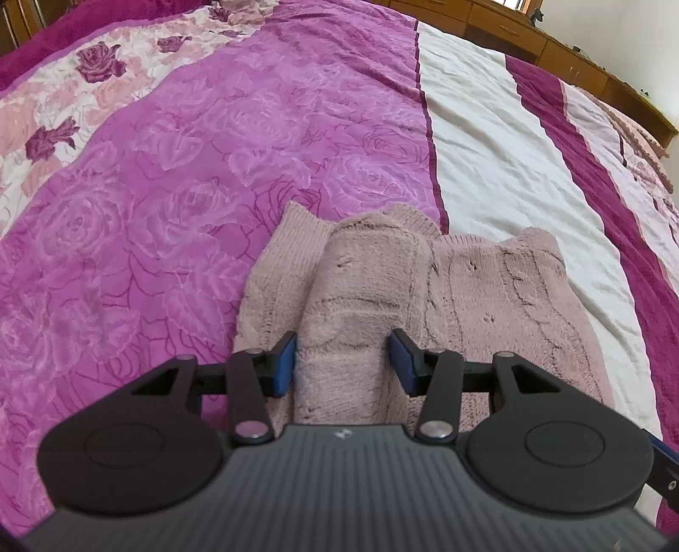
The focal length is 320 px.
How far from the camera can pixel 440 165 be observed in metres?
0.345

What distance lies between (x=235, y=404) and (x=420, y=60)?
0.729 m

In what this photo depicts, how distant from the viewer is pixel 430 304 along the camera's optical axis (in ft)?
0.551

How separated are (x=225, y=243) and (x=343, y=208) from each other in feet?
0.338

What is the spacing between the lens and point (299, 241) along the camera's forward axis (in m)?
0.211

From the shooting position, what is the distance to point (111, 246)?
193 millimetres

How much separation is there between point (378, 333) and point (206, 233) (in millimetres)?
145

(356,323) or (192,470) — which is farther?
(356,323)

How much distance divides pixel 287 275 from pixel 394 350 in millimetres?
85

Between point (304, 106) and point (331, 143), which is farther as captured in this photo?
point (304, 106)

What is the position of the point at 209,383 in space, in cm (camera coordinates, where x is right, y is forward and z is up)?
(-4.2, 8.8, -3.8)

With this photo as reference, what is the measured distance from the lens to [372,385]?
0.417ft

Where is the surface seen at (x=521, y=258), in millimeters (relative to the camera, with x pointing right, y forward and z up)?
(128, 200, 3)

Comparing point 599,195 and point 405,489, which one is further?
point 599,195

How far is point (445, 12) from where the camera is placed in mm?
1511

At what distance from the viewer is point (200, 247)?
20.2 cm

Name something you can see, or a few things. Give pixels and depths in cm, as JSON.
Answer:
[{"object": "purple rose-pattern cover", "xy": [191, 178], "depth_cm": 24.7}, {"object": "small dusty-pink knitted sweater", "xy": [475, 297], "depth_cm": 17.4}]

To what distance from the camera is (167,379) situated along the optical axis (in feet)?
0.257
